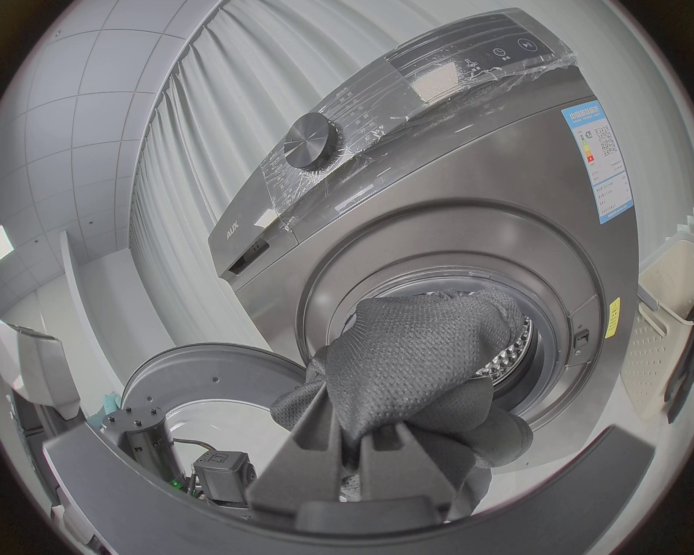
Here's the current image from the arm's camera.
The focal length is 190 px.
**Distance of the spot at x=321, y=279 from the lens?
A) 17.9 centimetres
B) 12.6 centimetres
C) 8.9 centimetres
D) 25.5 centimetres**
D

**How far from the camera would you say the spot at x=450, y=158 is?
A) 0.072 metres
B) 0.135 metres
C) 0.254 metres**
B

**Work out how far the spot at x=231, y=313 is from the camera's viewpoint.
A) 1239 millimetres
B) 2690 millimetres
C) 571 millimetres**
A

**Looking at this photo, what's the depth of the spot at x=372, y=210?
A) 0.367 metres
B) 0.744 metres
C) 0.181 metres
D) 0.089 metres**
C

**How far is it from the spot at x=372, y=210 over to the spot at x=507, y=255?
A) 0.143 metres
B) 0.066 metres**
A

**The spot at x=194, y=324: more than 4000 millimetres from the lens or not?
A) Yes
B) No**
B

